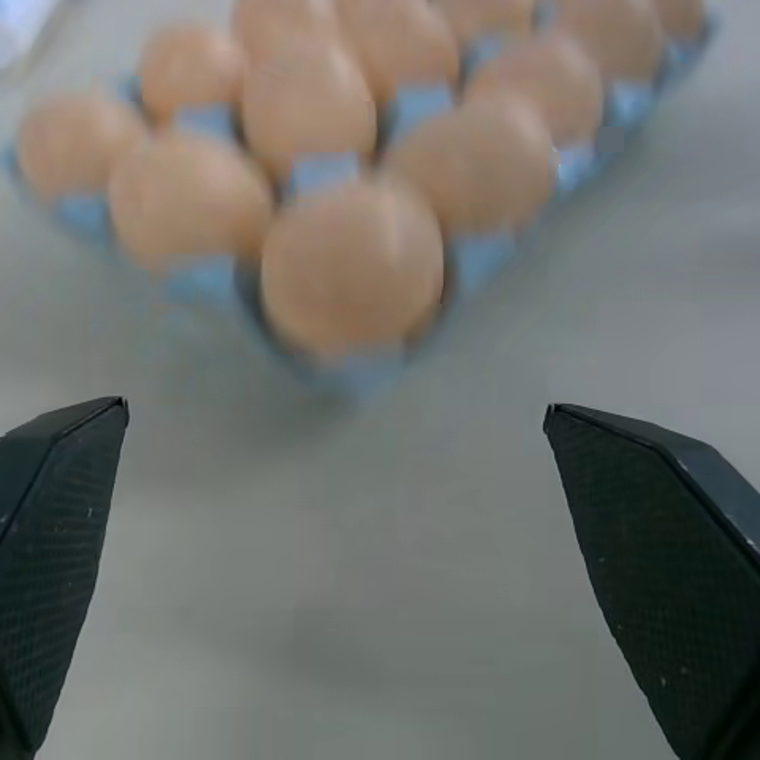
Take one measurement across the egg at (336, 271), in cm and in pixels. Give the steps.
Real size ≈ 4.3 cm
Opposite edges: (260, 291), (441, 246)
Size in the image = √((441 − 260)² + (291 − 246)²) = 187 px
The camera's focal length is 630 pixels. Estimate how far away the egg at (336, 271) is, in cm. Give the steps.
Depth = focal length × real size ÷ size in the image = 630 × 4.3 ÷ 187 = 14.5 cm
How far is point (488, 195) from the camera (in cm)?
15.1
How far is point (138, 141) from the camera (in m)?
0.173
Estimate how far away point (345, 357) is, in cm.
14.2
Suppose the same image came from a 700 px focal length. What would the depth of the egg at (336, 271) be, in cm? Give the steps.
Depth = focal length × real size ÷ size in the image = 700 × 4.3 ÷ 187 = 16.1 cm
